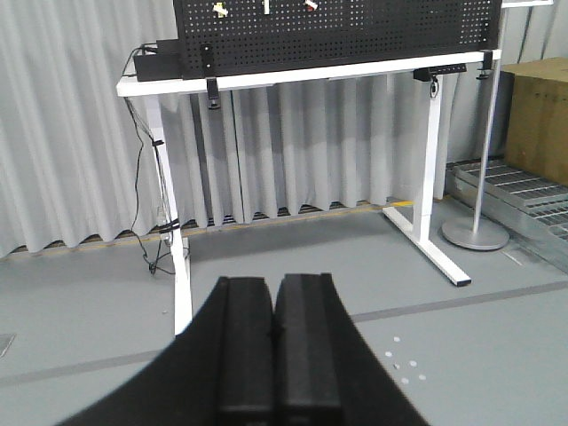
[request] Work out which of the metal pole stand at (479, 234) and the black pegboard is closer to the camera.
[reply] The black pegboard.
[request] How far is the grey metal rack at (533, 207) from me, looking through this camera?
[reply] Approximately 185.1 centimetres.
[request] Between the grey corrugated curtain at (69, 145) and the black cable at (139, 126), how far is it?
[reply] Approximately 33.2 centimetres.
